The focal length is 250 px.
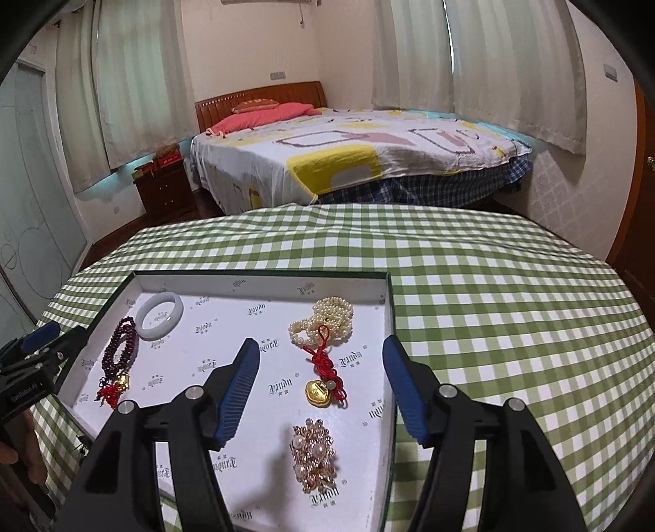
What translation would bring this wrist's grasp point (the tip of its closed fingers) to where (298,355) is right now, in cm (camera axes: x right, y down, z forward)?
(-1.8, 2.4, 6.9)

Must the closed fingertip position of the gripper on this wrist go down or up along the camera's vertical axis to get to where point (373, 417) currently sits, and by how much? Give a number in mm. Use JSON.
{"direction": "down", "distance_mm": 57}

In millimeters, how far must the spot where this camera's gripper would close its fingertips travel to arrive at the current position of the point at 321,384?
54

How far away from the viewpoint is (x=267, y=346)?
0.685 feet

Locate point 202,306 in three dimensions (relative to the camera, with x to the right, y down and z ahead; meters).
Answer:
(-0.129, 0.029, 0.255)

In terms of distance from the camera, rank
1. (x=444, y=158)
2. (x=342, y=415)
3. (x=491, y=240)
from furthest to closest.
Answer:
(x=444, y=158), (x=491, y=240), (x=342, y=415)

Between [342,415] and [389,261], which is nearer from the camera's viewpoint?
[342,415]

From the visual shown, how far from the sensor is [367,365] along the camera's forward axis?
184mm

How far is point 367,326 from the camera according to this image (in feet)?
0.694

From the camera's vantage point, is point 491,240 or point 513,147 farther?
point 513,147

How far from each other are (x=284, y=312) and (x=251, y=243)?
0.450 feet

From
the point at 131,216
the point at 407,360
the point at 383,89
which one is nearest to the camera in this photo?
the point at 407,360

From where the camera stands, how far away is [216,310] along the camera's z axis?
0.248m

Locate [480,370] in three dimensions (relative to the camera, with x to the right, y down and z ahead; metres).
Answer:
(0.130, 0.072, 0.162)

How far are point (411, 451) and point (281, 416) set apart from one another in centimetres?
9.3

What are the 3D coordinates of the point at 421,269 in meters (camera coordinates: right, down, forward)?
(0.112, -0.012, 0.260)

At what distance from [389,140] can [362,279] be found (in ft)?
1.754

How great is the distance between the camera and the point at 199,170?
1644mm

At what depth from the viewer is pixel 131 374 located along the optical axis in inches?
7.45

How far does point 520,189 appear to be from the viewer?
3.504ft

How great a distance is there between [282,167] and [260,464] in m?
0.465

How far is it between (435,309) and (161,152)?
2.233 meters

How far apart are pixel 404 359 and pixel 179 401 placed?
0.086 metres

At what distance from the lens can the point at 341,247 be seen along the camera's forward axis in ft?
0.962

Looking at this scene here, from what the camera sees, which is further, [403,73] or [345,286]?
[403,73]

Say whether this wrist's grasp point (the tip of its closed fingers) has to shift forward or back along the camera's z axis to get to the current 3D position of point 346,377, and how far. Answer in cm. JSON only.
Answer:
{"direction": "forward", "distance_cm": 4.9}

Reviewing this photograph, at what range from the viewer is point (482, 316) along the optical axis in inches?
7.96
